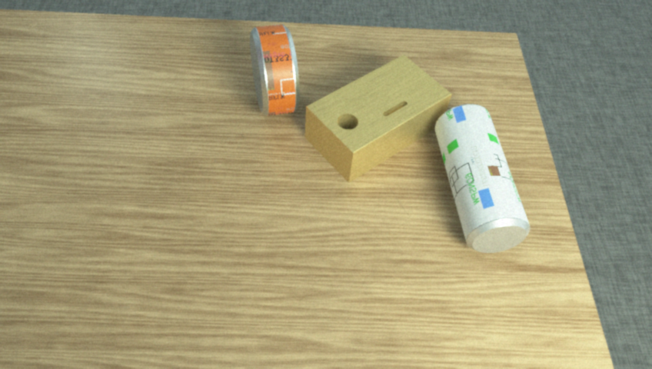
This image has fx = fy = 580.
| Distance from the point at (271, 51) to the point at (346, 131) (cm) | 10 centimeters |
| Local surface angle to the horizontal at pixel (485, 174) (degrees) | 14 deg |
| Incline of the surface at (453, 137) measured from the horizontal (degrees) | 51 deg |
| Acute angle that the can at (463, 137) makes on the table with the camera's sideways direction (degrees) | 84 deg |
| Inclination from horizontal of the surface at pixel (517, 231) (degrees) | 90 deg |
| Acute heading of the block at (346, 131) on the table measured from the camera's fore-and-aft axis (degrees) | 47 deg |
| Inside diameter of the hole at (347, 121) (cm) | 2 centimeters |
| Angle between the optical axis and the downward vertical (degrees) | 36 deg |
